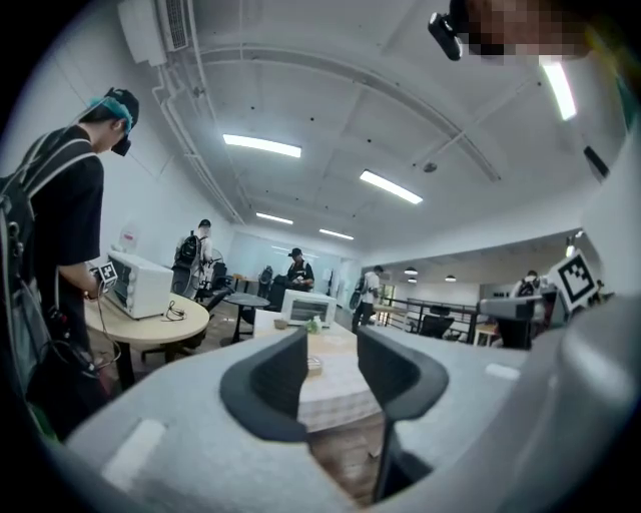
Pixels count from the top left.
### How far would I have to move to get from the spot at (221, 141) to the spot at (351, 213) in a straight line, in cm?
430.5

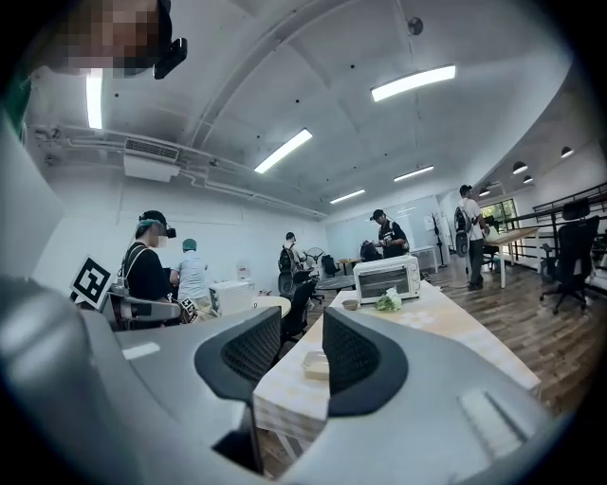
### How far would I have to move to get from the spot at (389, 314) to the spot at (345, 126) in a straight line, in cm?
344.3

